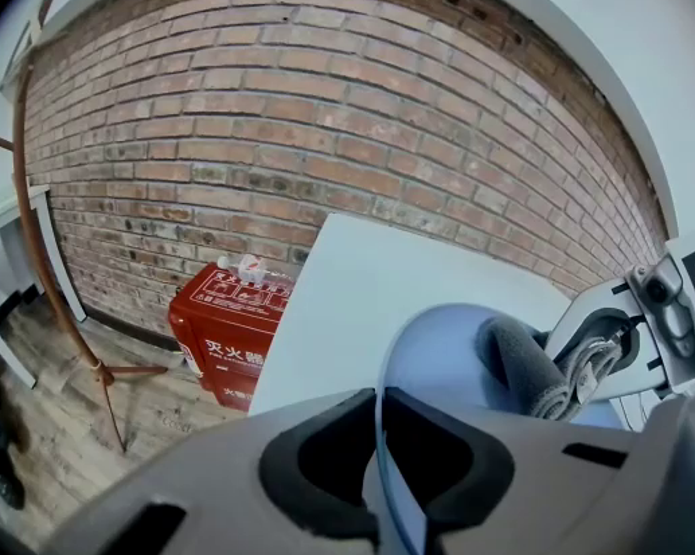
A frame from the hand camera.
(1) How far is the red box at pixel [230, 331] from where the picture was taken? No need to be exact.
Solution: 0.44m
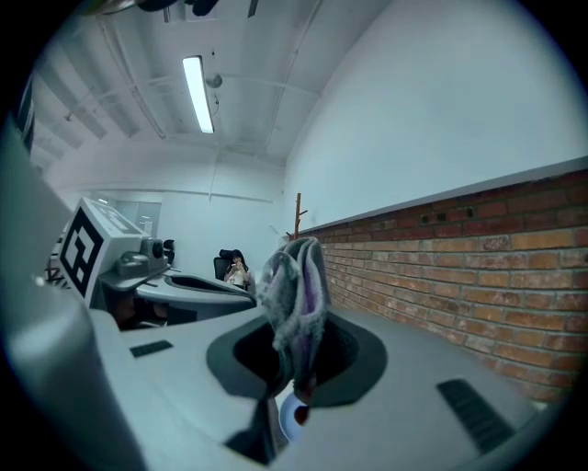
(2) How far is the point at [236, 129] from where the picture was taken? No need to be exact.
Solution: 2.07m
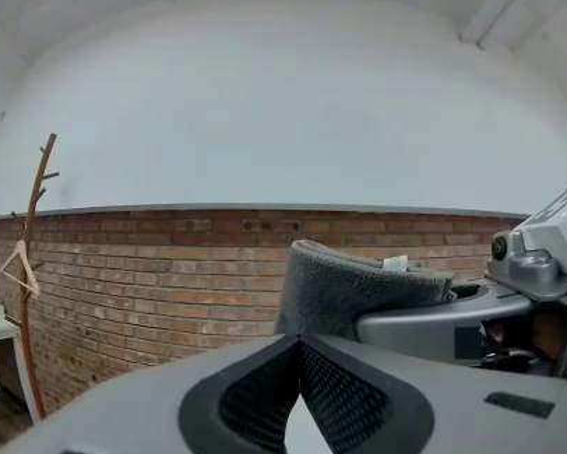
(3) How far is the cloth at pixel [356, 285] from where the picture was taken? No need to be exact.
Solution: 0.12m
